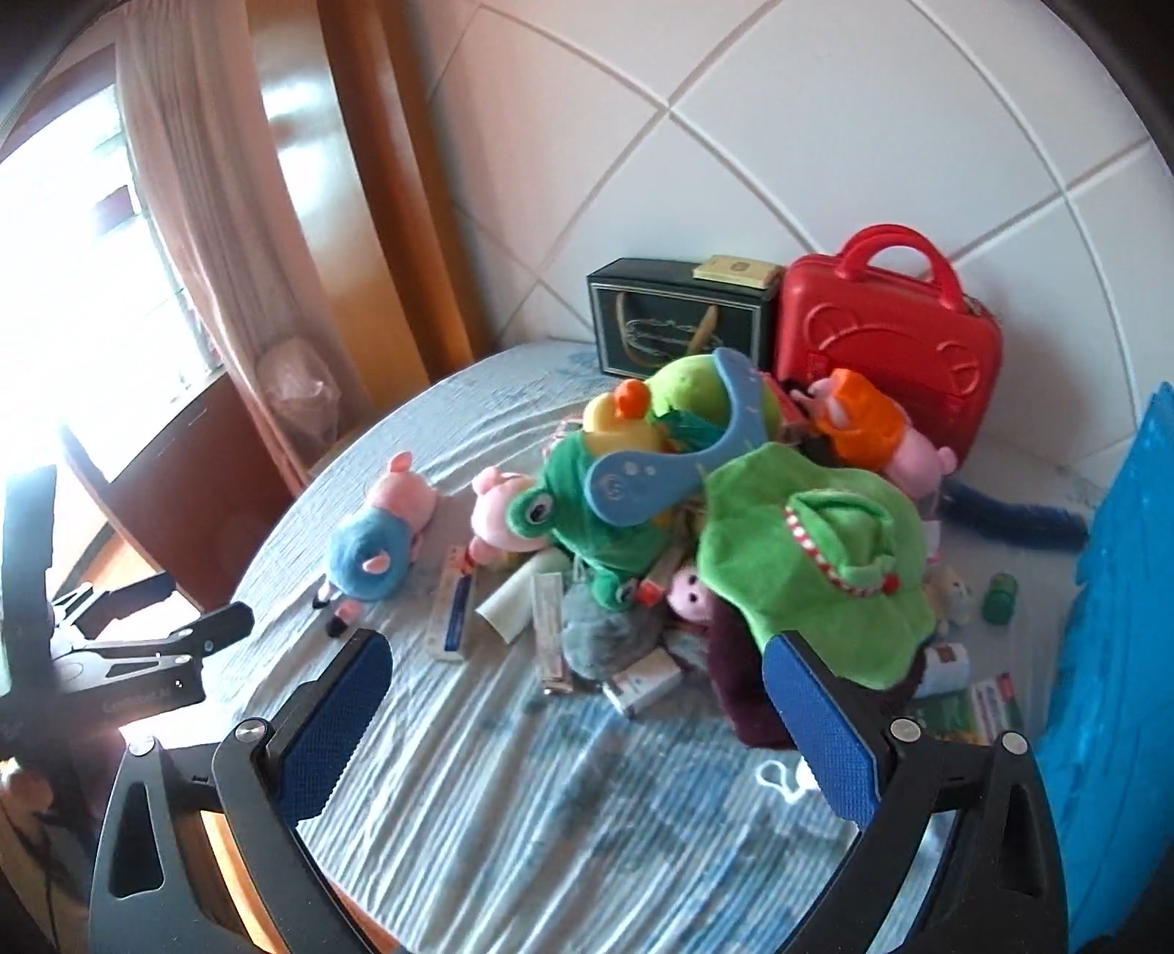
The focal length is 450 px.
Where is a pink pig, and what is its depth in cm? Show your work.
Location: (495, 488)
Edge pixels: (490, 466), (510, 552)
Apparent span = √((510 − 490)² + (552 − 466)²) = 88 px
Actual span ≈ 9.0 cm
Distance from the camera = focal length × actual span / apparent span = 450 × 9.0 / 88 = 46.0 cm
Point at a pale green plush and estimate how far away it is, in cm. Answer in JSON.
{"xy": [862, 521], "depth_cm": 24.8}
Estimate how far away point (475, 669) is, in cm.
39.3
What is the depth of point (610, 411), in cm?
37.9
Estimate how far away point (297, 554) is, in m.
0.57
